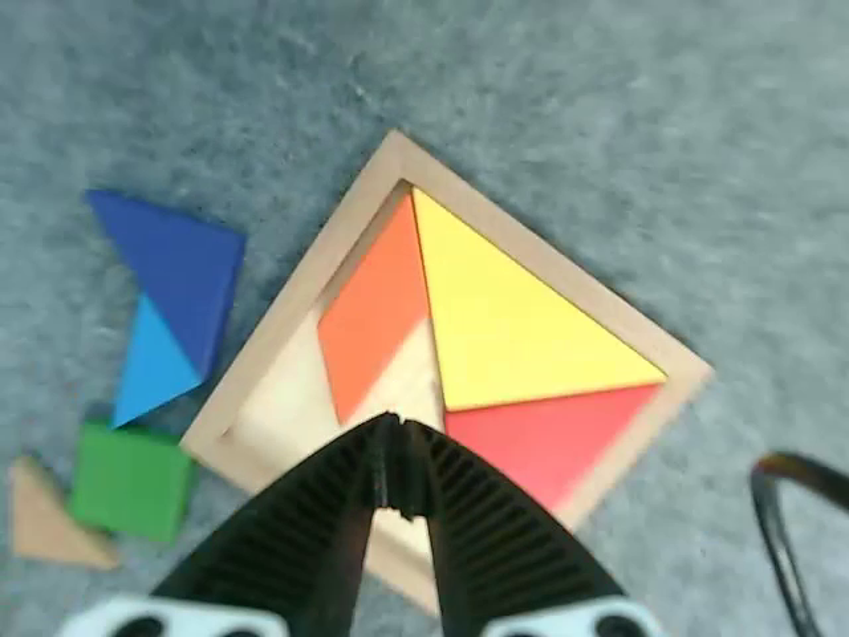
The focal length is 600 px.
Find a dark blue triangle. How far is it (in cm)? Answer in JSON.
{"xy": [174, 259], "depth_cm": 18.1}
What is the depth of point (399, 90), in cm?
17.7
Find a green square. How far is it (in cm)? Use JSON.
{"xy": [130, 482], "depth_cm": 19.8}
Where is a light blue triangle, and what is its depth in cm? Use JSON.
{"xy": [153, 360], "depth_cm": 18.9}
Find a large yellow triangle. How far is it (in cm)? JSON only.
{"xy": [511, 325], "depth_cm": 18.1}
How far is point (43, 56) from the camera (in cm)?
17.8
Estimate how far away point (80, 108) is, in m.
0.181
